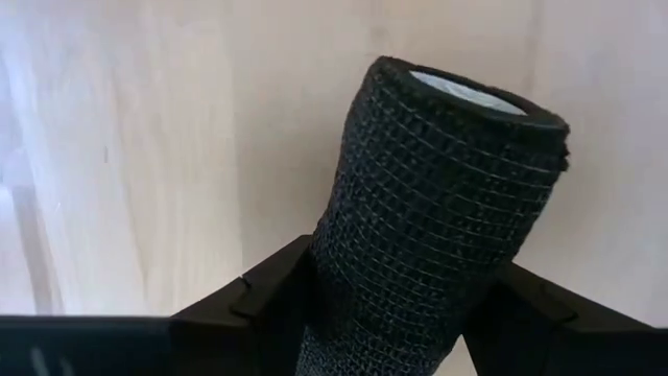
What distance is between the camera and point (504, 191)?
2.41 inches

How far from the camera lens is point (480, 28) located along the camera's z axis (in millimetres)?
99

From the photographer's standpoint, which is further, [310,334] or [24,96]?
[24,96]

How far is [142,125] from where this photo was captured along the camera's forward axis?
0.416 ft

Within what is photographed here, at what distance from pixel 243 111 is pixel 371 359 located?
88 millimetres

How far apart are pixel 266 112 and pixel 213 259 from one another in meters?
0.064

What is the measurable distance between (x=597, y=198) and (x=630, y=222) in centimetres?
1.3

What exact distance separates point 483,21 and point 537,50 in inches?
0.70

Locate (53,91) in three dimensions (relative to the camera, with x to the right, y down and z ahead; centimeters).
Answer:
(-11.0, -3.9, 12.9)

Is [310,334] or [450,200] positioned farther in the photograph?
[310,334]

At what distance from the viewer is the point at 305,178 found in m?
0.121

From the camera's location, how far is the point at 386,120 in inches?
2.55

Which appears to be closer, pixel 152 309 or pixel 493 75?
pixel 493 75

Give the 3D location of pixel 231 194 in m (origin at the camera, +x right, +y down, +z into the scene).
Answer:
(-0.040, 0.001, 0.128)

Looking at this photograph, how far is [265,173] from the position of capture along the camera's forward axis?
123 mm

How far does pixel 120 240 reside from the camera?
0.471 ft

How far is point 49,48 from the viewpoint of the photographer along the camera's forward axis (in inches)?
4.92

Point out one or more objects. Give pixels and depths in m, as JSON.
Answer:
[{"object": "black block", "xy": [438, 218], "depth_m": 0.065}]
